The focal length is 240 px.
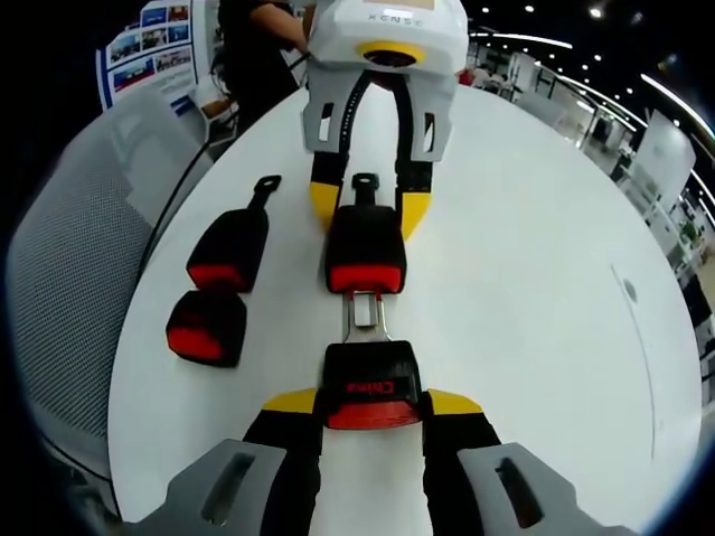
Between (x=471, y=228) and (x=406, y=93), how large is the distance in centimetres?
14.0

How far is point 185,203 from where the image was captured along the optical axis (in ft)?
0.792

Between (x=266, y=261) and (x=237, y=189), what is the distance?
0.130m

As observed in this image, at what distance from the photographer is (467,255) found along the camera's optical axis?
7.42 inches

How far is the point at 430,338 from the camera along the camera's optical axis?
0.146 metres

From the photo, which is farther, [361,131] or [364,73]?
[361,131]

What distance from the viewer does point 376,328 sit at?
14.8 centimetres

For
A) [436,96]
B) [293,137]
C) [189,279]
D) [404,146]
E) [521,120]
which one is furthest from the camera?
[521,120]

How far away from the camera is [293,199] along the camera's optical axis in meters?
0.228

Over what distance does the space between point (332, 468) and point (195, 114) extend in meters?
2.466

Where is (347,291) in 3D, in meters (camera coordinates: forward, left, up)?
(0.157, 0.007, -0.016)

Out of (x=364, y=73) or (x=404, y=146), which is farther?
(x=404, y=146)

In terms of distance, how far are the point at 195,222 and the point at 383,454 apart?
0.898ft

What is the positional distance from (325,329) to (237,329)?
0.056 meters

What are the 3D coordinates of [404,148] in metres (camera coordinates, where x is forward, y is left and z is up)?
(0.149, -0.032, 0.084)

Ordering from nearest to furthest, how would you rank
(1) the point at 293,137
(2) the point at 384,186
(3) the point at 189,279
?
(3) the point at 189,279 → (2) the point at 384,186 → (1) the point at 293,137

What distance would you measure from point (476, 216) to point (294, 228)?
18.0 cm

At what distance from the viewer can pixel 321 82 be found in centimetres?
11.1

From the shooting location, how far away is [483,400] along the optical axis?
11.9 cm

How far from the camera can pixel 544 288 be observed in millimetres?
170

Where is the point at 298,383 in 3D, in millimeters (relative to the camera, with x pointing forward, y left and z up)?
(127, 36, -69)

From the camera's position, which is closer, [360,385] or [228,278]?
[360,385]

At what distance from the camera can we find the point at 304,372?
5.19 inches
